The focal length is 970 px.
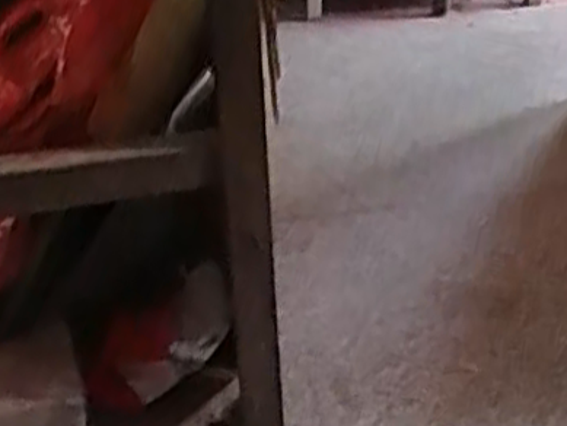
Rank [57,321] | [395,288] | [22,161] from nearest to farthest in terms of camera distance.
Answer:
[22,161] → [57,321] → [395,288]

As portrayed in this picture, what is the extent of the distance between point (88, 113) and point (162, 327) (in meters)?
0.237

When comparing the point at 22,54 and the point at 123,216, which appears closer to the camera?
the point at 22,54

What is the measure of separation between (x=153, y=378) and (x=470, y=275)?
1.121 ft

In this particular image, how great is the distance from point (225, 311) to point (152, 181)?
25.5 cm

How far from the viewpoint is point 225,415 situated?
746 mm

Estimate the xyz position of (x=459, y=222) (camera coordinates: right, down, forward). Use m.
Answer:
(0.200, 0.010, 1.111)

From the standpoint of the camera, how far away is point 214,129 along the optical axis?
596mm

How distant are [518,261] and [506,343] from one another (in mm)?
199

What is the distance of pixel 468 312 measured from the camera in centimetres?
88.6

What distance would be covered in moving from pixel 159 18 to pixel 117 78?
51mm

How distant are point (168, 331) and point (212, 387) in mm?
63

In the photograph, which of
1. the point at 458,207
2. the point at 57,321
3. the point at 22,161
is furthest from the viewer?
the point at 458,207

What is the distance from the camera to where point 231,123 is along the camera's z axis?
0.588 metres

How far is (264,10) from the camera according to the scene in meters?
0.579

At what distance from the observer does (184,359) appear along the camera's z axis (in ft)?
2.571

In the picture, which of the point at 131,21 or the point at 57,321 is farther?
the point at 57,321

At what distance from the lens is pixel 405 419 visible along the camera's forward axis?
29.02 inches

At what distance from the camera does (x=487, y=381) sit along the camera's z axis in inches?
31.47

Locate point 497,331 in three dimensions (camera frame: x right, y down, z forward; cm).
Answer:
(18.1, 10.0, 83.5)

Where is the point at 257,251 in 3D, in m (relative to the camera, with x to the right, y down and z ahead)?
(-0.017, 0.024, 0.613)

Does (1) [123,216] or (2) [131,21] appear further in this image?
(1) [123,216]

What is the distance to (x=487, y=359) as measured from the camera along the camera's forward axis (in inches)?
31.68
